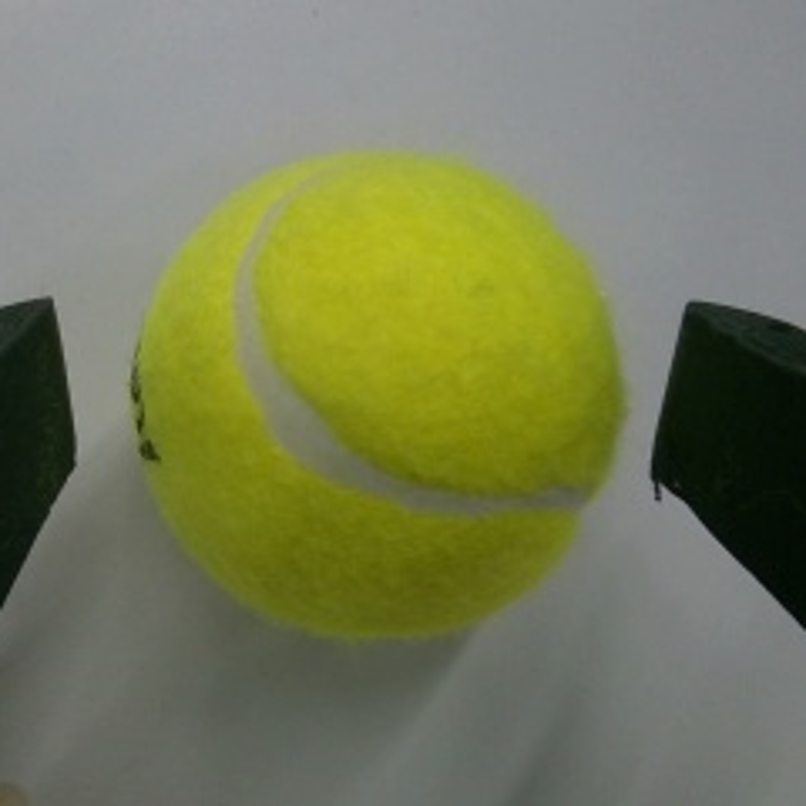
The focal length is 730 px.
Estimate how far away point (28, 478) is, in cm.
8.7
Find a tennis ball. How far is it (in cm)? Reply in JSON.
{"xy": [374, 374], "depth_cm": 7.3}
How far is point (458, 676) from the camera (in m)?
0.125
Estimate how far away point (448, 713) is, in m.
0.123
